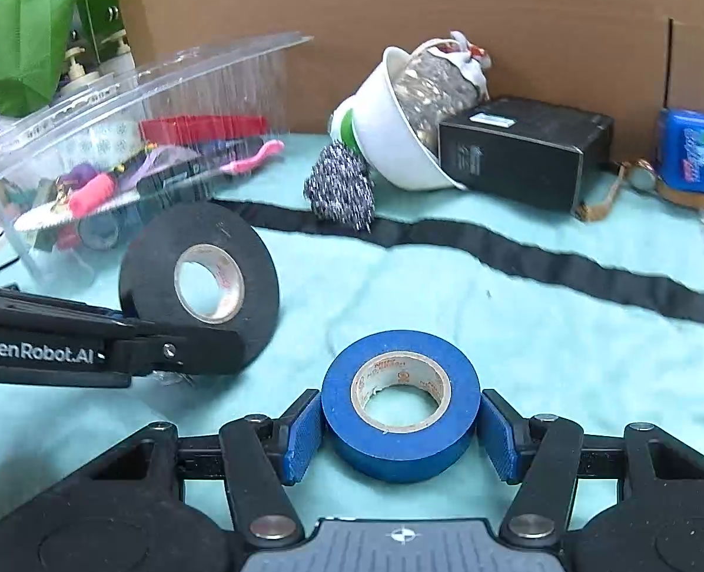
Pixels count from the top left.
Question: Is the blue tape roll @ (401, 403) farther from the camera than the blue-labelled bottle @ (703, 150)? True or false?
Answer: False.

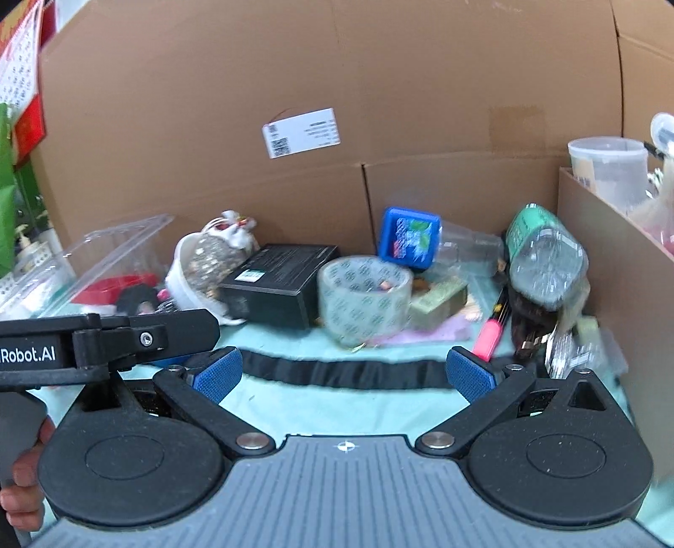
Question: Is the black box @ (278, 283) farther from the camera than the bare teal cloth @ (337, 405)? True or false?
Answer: True.

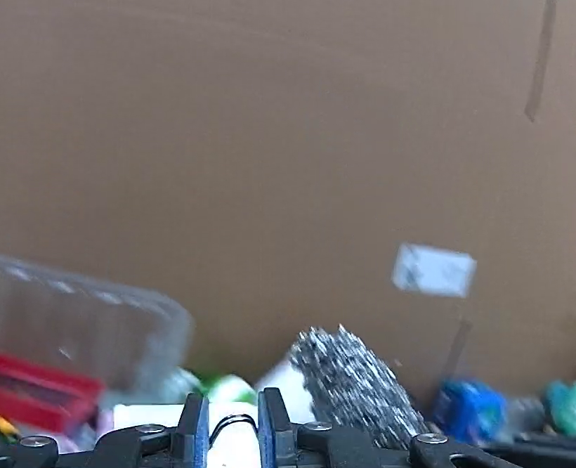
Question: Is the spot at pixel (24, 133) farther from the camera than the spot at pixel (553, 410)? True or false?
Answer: False.

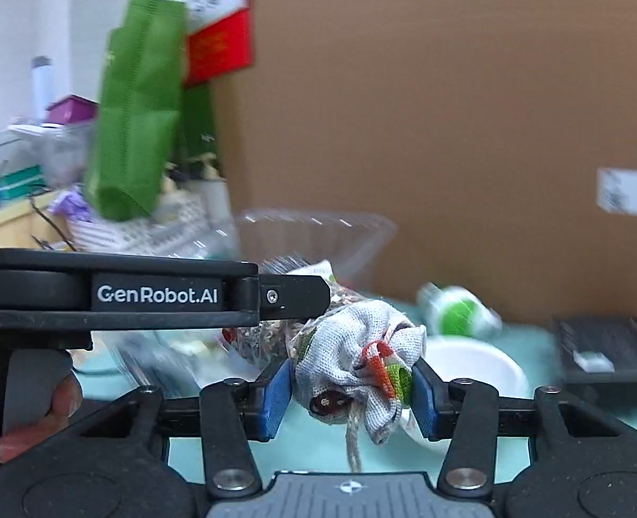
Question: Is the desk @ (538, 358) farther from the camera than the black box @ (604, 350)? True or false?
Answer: True.

